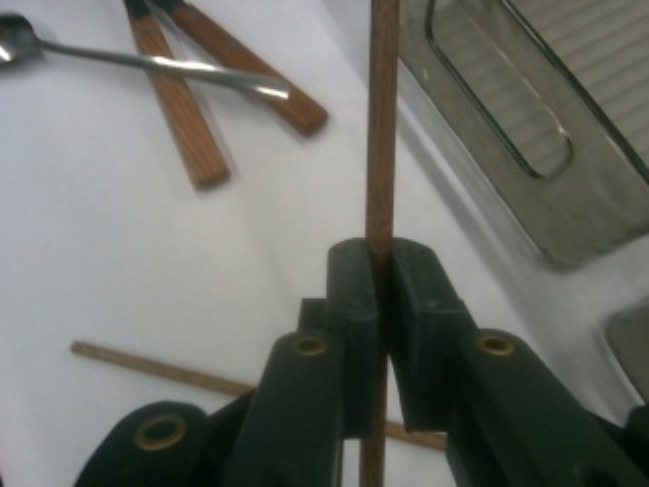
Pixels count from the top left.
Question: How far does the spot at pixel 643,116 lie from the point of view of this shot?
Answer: 206 mm

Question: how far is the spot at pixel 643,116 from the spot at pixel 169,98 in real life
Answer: 229 mm

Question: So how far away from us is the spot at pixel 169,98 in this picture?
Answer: 213 mm

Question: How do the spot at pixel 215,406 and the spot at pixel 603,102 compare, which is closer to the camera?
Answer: the spot at pixel 215,406

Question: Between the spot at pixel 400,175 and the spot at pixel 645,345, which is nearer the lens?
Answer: the spot at pixel 645,345

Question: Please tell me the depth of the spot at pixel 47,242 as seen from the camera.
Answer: 204 mm

